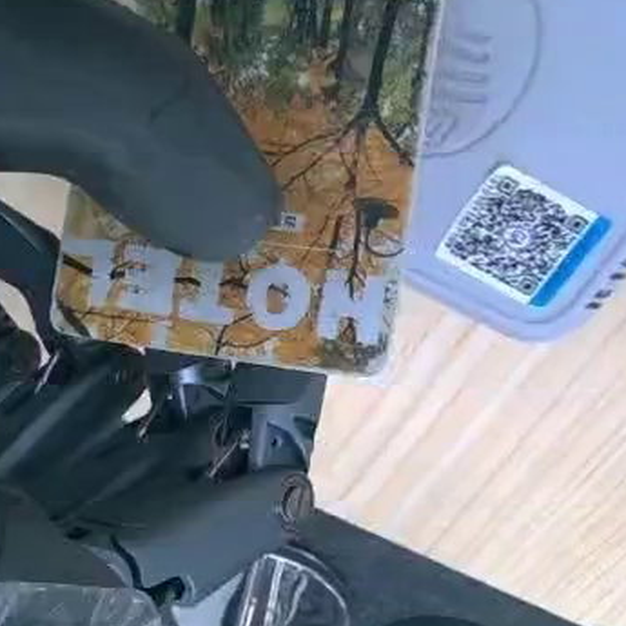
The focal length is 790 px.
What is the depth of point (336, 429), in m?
0.22
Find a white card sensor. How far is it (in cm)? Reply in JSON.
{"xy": [608, 109], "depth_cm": 13.5}
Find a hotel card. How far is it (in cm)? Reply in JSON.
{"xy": [283, 109], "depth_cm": 12.6}
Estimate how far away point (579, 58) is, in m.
0.13
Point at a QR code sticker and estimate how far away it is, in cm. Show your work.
Position in the image: (516, 234)
Opposite edges: (465, 206), (576, 268)
Size in pixels = sqrt((576 - 465)^2 + (268 - 206)^2) = 127 px
Real size ≈ 2.5 cm
Depth = focal length * real size / size in pixels = 790 * 2.5 / 127 = 15.6 cm
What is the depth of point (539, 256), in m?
0.15
